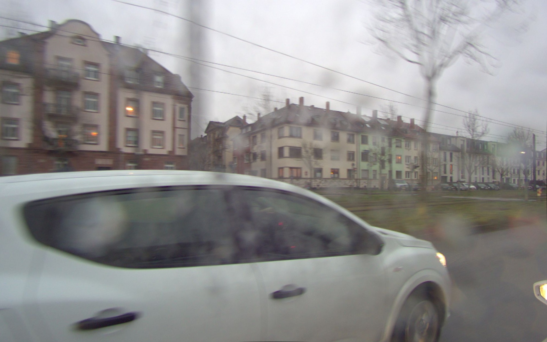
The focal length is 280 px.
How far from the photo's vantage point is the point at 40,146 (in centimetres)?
2858

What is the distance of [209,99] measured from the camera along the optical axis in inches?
191

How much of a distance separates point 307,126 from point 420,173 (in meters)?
38.3

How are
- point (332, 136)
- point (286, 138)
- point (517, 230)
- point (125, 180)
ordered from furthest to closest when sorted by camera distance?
point (332, 136), point (286, 138), point (517, 230), point (125, 180)

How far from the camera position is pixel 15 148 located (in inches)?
1101

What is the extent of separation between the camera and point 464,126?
3159 centimetres

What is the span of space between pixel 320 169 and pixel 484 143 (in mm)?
60088

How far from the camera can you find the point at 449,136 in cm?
7111

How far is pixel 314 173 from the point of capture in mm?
47109

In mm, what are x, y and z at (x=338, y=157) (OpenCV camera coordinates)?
(11181, -2638, 49764)

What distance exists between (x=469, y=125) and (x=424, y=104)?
92.9 feet

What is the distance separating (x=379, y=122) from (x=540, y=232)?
67.1 ft

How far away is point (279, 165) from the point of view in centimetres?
4554

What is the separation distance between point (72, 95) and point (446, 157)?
7299 centimetres

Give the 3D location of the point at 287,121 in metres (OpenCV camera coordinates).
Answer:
(1.97, -7.79, 44.48)

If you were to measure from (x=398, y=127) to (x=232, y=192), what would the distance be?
2636 cm

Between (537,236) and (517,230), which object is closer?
(537,236)

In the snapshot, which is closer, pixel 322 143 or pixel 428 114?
pixel 428 114

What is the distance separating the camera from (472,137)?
103ft

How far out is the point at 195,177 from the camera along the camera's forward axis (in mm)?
1665

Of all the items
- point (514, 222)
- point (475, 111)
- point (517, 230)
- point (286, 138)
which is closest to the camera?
point (517, 230)

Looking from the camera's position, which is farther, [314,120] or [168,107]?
[314,120]

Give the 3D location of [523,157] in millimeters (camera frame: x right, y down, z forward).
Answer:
(15523, -918, 17565)
